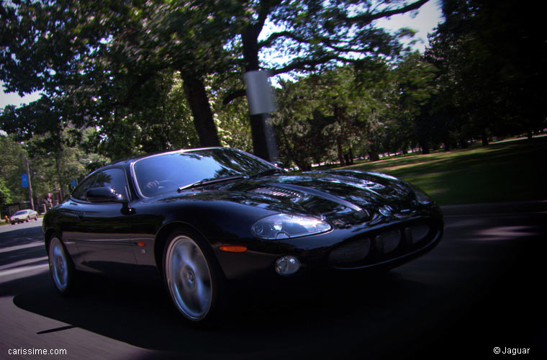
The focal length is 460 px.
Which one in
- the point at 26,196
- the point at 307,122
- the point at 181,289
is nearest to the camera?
the point at 181,289

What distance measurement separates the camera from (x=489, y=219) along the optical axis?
249 inches

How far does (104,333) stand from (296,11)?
876 centimetres

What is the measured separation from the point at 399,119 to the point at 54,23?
4197 cm

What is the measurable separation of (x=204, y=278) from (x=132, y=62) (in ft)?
26.9

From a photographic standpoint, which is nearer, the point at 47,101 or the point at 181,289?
the point at 181,289

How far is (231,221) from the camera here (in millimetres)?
2992

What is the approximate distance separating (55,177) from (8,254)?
60.4 metres

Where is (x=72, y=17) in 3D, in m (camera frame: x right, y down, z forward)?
(-4.59, -3.70, 10.49)

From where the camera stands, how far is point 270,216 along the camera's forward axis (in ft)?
9.66

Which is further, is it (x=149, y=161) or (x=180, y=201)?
(x=149, y=161)

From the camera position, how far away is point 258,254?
2.80m

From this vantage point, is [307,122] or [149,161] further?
[307,122]

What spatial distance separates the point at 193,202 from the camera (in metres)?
3.32

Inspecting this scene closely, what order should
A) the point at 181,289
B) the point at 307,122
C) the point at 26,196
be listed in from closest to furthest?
the point at 181,289
the point at 307,122
the point at 26,196

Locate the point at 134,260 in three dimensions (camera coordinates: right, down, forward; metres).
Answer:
(-1.12, 0.65, 3.73)

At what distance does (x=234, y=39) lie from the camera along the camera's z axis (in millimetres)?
12375

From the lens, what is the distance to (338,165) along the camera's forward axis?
57625mm

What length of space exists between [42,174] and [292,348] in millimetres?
73657

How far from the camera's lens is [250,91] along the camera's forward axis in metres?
6.88

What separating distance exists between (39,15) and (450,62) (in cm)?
1786

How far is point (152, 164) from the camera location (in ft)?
14.3

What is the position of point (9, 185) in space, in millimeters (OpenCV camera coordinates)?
(-42048, 860, 73312)
